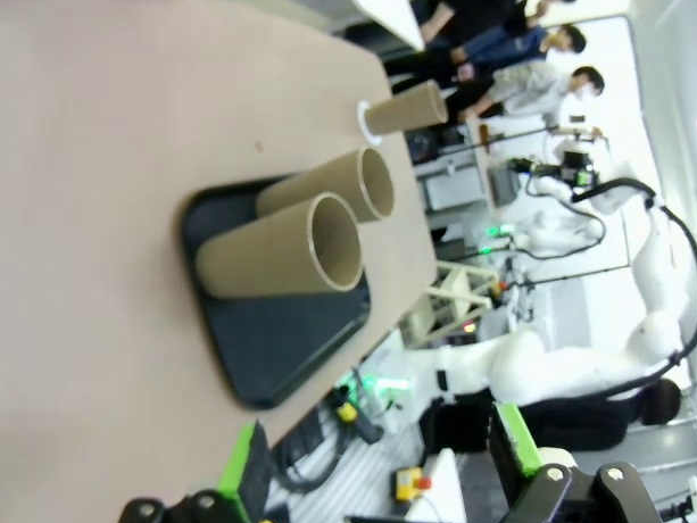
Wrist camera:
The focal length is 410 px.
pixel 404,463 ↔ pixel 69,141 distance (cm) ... 108
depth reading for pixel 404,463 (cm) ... 105
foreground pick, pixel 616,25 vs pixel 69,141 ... pixel 69,141
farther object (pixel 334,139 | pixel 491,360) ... pixel 491,360
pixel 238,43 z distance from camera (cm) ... 52
